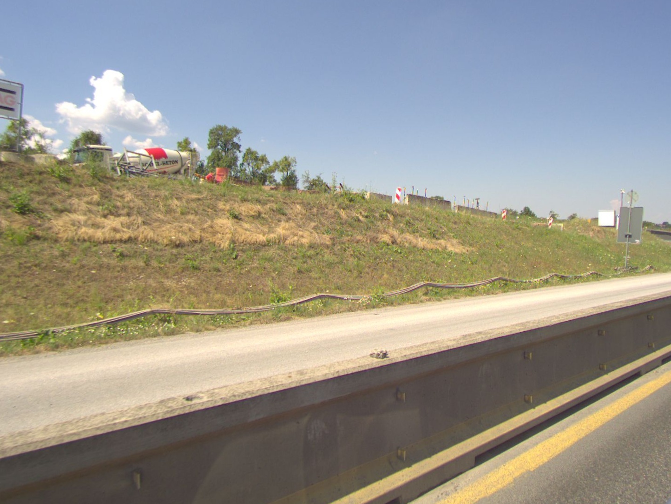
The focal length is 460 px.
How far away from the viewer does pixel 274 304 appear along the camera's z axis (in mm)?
9618

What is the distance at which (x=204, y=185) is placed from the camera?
1762 cm

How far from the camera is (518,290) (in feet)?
47.2

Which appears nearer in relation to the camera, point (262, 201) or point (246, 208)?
point (246, 208)

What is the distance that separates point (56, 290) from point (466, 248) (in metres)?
17.5

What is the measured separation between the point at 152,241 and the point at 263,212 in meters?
5.21

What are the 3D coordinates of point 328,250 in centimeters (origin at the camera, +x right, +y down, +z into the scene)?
(-24, -6, 1645)

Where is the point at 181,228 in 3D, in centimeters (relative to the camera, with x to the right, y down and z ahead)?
(-459, -69, 1382)

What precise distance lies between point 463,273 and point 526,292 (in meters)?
4.79

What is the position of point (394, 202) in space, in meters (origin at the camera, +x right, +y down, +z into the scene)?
(3.14, -2.54, 24.31)

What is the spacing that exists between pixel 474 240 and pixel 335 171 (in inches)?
314

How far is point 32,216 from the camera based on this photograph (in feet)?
38.9

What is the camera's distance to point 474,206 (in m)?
30.3

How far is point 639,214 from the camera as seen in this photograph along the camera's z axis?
2535cm

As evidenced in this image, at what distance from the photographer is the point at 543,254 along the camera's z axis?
25.5 meters

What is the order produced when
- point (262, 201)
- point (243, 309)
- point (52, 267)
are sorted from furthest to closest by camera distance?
point (262, 201)
point (52, 267)
point (243, 309)

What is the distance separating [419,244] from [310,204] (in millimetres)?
5030

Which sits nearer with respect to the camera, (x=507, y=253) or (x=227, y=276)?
(x=227, y=276)

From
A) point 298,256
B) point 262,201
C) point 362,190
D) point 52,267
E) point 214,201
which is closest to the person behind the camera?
point 52,267

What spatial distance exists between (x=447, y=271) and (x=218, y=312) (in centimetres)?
1094

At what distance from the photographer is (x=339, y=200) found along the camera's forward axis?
2065cm

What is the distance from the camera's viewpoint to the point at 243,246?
14.5 metres

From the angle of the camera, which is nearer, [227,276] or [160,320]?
[160,320]
